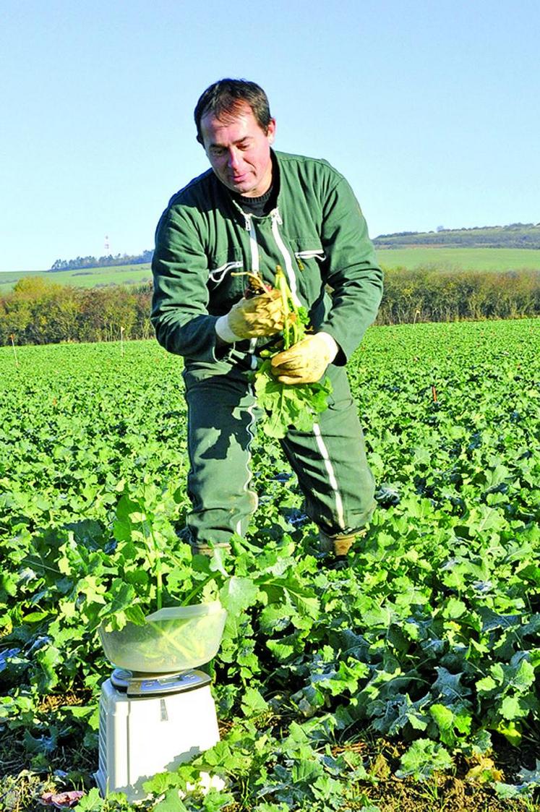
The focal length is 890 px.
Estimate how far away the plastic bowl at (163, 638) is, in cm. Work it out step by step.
Endpoints: (101, 644), (224, 629)
Actual size ≈ 36.8 cm
Size in the image = sqrt((224 - 101)^2 + (644 - 629)^2) = 124 px
Depth = focal length * actual size / size in the image = 890 * 36.8 / 124 = 264.1 cm
